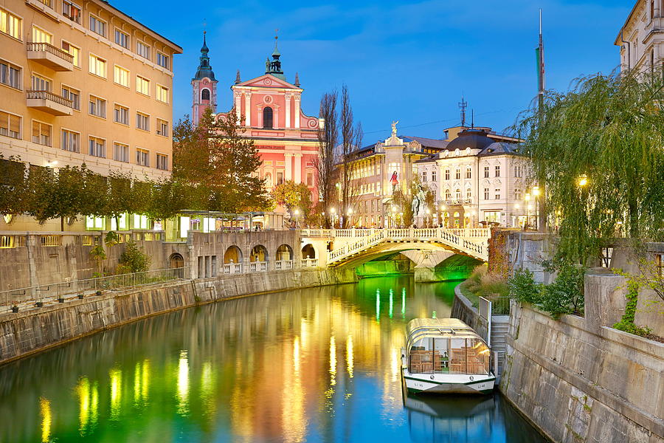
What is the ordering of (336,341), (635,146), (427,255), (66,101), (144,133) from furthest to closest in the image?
(427,255), (144,133), (66,101), (336,341), (635,146)

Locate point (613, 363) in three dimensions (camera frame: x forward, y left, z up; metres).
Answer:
(17.66, -7.00, -3.53)

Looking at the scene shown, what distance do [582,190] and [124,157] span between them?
44801 mm

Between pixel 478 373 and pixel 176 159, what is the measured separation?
185 ft

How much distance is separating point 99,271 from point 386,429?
26.0 meters

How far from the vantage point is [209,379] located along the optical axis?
1261 inches

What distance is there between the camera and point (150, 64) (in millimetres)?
62188

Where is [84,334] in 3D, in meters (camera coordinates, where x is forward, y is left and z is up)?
(37.59, 13.10, -5.96)

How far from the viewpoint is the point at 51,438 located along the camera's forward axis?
76.6 feet

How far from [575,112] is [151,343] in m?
26.0

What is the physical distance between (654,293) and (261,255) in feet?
186

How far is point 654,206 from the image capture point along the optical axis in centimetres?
1959

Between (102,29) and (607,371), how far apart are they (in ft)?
162

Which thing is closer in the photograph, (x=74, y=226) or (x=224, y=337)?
(x=224, y=337)

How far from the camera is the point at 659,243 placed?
59.0ft

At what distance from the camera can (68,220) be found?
1887 inches

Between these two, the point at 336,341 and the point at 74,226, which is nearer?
the point at 336,341

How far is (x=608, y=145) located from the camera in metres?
20.1

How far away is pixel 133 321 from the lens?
43.6 meters

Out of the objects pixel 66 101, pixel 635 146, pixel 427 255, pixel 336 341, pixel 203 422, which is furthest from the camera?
pixel 427 255

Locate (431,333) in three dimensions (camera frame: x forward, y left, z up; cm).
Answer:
(2789, -390, -439)

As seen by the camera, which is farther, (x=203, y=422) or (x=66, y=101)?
(x=66, y=101)

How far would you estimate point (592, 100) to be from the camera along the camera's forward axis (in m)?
22.1
